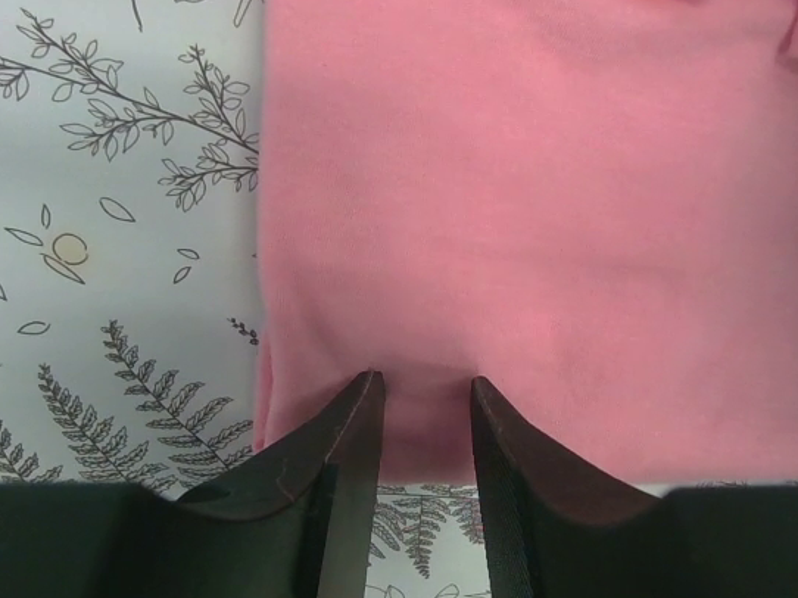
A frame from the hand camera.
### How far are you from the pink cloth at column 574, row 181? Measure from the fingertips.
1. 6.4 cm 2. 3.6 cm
1. 6.4 cm

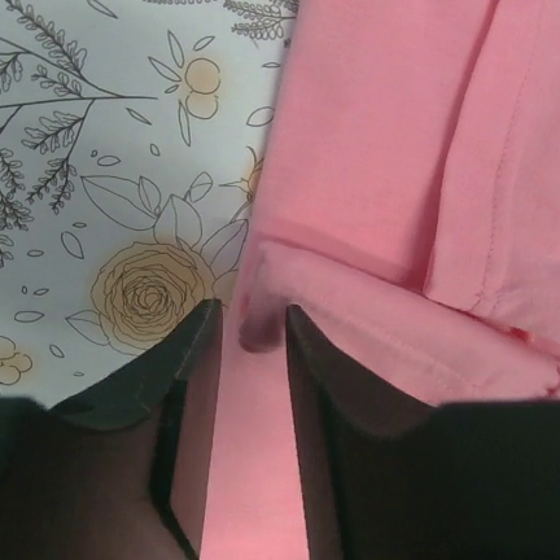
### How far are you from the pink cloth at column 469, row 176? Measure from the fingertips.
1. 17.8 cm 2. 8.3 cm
2. 8.3 cm

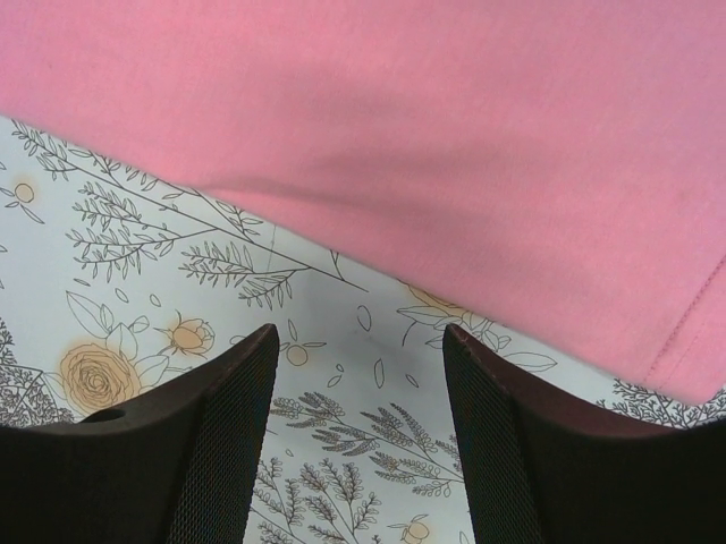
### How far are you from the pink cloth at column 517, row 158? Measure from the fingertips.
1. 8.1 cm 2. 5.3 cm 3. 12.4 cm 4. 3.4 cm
1. 8.1 cm

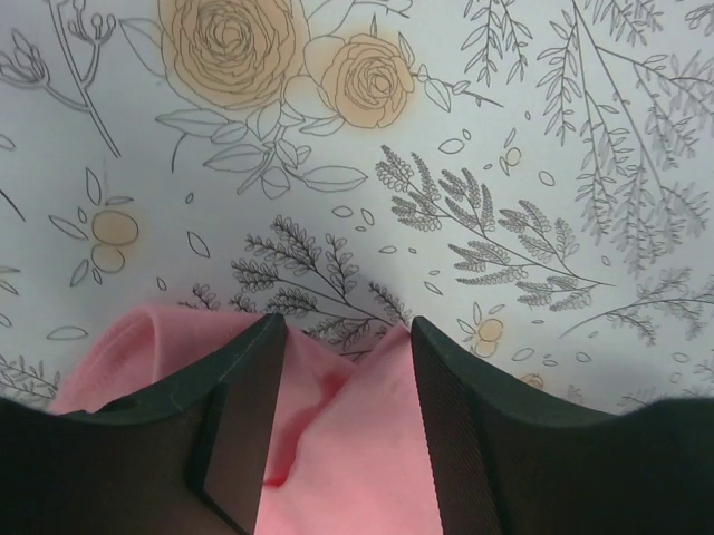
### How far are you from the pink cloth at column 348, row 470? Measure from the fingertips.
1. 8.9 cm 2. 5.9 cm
2. 5.9 cm

